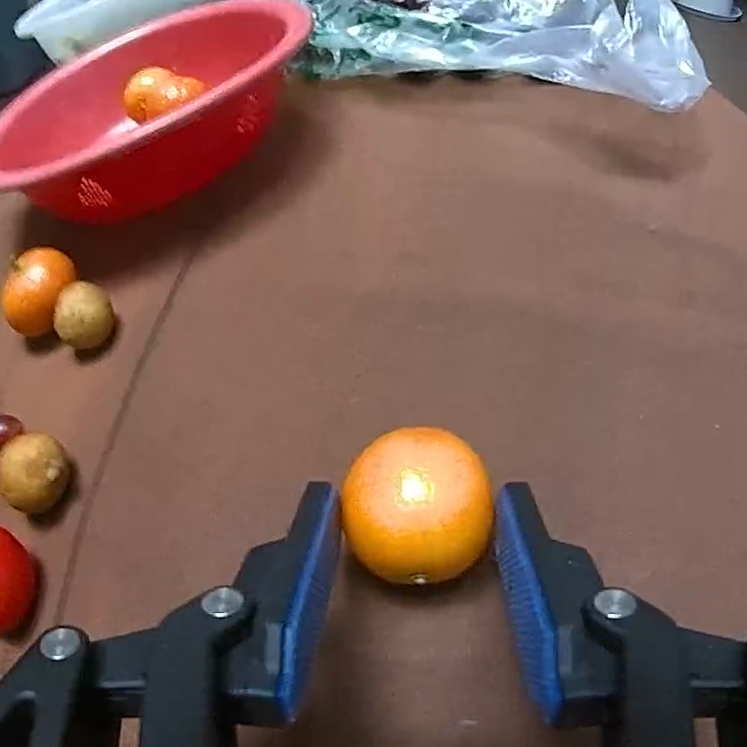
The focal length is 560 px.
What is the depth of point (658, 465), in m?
0.15
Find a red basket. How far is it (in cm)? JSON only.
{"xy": [36, 134], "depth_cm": 25.7}
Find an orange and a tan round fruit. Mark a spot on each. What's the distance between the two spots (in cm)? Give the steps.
Orange: at (415, 491), depth ≈ 11.7 cm
Tan round fruit: at (82, 306), depth ≈ 18.5 cm
Offset in the image plane ≈ 13.5 cm
Depth offset = 18.5 - 11.7 = 6.8 cm
Distance = √(offset in the image plane² + depth offset²) = √(13.5² + 6.8²) = 15.1 cm
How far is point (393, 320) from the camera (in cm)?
19.1
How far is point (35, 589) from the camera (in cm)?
13.4
